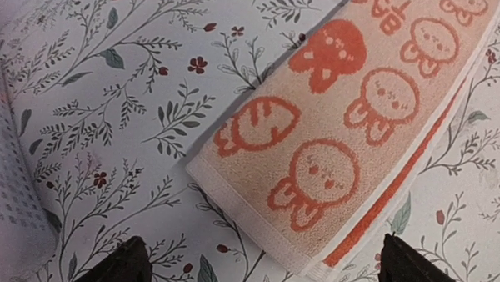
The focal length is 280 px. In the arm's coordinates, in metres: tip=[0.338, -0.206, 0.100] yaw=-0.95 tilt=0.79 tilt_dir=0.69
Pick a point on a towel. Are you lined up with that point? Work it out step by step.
Towel: pixel (313, 162)
Where the gripper would land if lowered vertically: (275, 235)
Gap right in the image ≈ 0.026 m
Gap up in the image ≈ 0.049 m
Image right, in the arm's axes = (cos(yaw), sin(yaw)) = (cos(-0.95), sin(-0.95)) = (0.582, -0.813)
Image up, in the arm's axes = (-sin(yaw), cos(yaw)) = (0.813, 0.582)
Move = gap right × image right + gap up × image up = 0.026 × (0.582, -0.813) + 0.049 × (0.813, 0.582) = (0.055, 0.007) m
Goal = tip + move = (0.338, -0.206) + (0.055, 0.007) = (0.393, -0.199) m
Length of the move = √(0.055² + 0.007²) = 0.055 m
Lined up (within 0.02 m)? 0.055 ≥ 0.02, so no
